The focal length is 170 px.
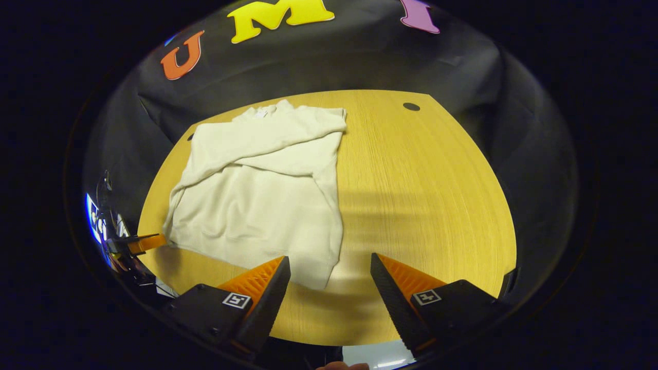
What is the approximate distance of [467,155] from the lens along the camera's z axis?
0.28m

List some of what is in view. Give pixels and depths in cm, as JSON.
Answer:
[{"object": "cream garment", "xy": [257, 195], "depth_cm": 26.8}, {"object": "table", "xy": [410, 205], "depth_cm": 23.8}]

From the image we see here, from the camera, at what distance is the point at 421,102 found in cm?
42.7

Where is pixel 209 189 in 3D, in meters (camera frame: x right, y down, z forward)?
(-0.254, 0.001, 0.284)

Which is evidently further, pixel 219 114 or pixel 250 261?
pixel 219 114

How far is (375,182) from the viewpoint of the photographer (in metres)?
0.27

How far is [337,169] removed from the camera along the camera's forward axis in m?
0.29

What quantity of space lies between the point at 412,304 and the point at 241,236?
24.8 cm

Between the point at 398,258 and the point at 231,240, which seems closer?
the point at 398,258

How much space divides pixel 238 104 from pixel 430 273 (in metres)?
0.84

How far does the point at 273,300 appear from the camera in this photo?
8.4cm

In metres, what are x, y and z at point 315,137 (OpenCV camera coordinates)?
(-0.028, -0.119, 0.321)

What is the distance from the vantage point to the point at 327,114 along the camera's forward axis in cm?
35.7

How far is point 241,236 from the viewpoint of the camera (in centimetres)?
22.7

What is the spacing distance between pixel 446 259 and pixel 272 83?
740 millimetres

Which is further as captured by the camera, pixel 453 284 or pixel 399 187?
pixel 399 187

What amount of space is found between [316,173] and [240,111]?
1.765 feet

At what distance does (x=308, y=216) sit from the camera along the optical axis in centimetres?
23.9
